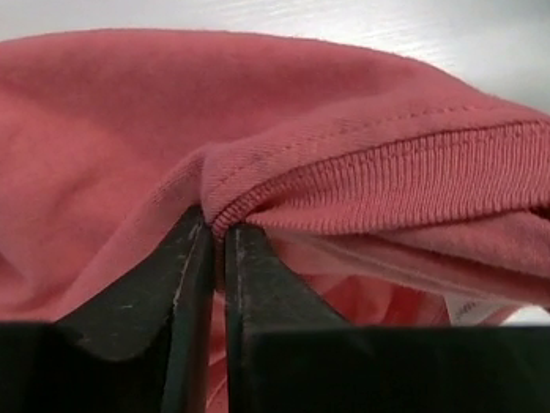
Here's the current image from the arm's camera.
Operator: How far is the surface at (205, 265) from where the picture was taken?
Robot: Approx. 11.7 centimeters
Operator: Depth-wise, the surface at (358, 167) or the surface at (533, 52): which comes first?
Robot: The surface at (358, 167)
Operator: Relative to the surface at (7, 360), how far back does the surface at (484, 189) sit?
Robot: Approx. 7.0 centimeters
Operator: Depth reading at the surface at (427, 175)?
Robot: Approx. 10.9 centimeters
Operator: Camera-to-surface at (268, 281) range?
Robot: Approx. 9.6 centimeters
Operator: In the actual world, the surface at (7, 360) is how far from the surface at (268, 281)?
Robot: Approx. 6.4 centimeters
